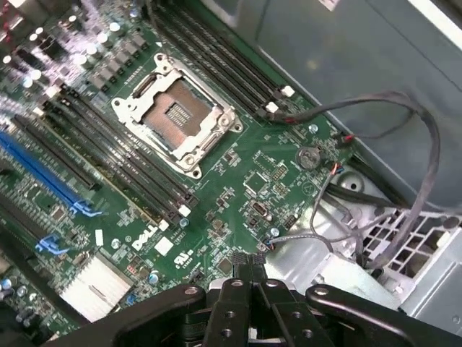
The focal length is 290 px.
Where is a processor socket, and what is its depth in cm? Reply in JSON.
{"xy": [172, 111], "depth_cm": 25.6}
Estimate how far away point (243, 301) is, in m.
0.094
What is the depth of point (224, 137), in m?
0.260
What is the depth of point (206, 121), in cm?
25.4
